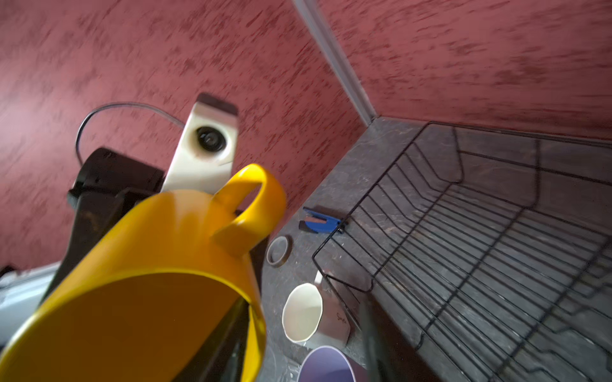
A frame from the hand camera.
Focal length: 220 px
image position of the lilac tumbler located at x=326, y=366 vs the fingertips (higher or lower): lower
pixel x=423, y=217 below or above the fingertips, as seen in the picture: above
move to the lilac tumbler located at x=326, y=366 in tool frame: right 35 mm, down 256 mm, forward 98 mm
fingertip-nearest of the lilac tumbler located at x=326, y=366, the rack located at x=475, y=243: the lilac tumbler
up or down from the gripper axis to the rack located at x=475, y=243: down
